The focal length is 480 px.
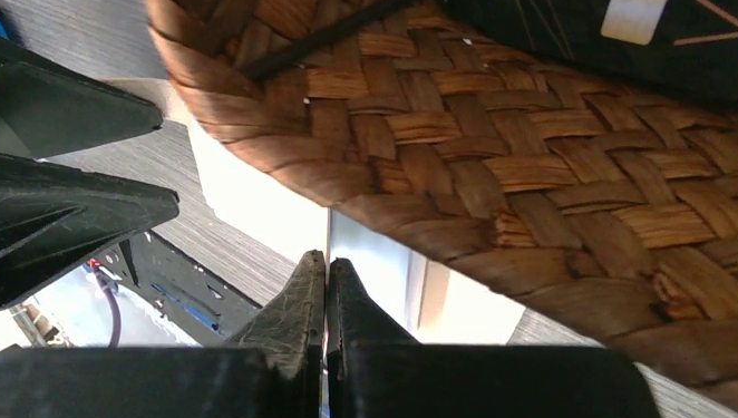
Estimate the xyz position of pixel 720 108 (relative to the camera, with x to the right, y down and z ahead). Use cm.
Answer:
(6.2, -1.8, 8.8)

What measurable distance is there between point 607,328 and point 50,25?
31.0cm

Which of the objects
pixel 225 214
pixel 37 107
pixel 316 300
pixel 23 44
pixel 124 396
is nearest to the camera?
pixel 124 396

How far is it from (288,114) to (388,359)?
4.7 centimetres

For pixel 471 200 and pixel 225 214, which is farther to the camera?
pixel 225 214

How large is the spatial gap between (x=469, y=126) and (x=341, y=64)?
0.026 meters

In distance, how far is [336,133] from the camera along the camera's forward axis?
0.071 meters

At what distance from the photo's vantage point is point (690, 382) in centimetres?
4.6

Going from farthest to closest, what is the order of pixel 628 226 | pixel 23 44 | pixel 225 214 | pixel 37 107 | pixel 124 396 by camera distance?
pixel 23 44 > pixel 225 214 > pixel 37 107 > pixel 628 226 > pixel 124 396

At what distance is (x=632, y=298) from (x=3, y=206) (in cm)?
17.9

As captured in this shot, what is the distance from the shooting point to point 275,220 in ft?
0.715

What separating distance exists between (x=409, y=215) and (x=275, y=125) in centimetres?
2.4

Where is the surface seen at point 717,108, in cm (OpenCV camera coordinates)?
(6.1, -1.8, 8.9)

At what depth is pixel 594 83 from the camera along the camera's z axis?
0.094 meters

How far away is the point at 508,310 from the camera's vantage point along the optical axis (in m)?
0.163

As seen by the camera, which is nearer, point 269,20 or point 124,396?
point 124,396

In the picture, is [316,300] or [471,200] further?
[316,300]

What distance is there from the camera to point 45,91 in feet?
0.618

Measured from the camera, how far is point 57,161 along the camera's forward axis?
1.137 ft

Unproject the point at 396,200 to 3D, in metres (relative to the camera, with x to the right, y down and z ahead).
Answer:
(0.003, -0.001, 0.061)

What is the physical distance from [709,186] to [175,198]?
173 mm

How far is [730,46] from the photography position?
8.2 centimetres

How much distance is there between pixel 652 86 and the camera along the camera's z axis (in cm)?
9.3
